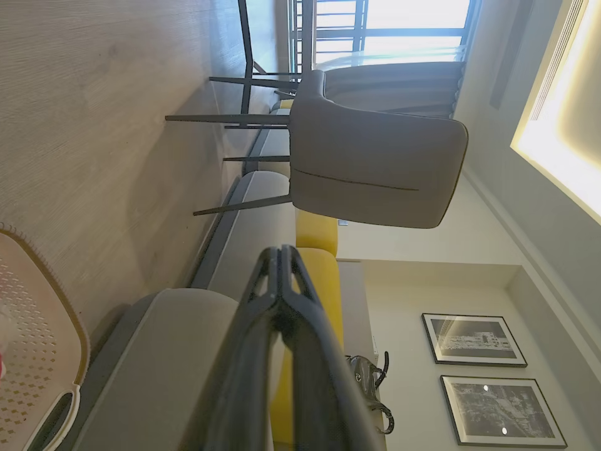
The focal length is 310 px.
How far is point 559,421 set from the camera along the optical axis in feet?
6.21

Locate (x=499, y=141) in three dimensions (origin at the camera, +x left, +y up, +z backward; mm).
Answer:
(-2062, 873, -3175)

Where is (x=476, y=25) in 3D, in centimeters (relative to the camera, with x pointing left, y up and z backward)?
(-179.7, 203.5, -302.7)

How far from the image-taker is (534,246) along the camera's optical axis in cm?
268.9

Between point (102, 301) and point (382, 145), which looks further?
point (382, 145)

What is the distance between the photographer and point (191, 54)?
1127mm

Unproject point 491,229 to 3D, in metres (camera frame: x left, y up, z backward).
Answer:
(-1.822, -0.035, -2.957)

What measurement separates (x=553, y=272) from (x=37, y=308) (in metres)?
3.16

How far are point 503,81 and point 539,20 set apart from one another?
0.62 m

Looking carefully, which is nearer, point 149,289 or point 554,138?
point 149,289

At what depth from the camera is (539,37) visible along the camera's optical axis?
2566 millimetres

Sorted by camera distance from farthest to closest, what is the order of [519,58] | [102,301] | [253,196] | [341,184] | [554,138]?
[519,58] > [554,138] > [253,196] > [341,184] > [102,301]

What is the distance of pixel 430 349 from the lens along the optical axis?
229.5 cm

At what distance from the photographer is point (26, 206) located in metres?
0.49

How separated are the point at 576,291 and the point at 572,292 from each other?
0.05 meters

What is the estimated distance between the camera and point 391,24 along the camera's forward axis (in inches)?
135.88

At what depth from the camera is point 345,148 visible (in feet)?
3.18

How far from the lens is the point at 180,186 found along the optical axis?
3.548 ft

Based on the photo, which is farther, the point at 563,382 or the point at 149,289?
the point at 563,382

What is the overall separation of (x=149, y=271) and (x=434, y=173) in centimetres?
90.3

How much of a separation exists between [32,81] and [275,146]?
5.622 ft

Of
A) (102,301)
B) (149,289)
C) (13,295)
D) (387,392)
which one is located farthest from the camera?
(387,392)

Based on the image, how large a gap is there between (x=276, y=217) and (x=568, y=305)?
7.433ft
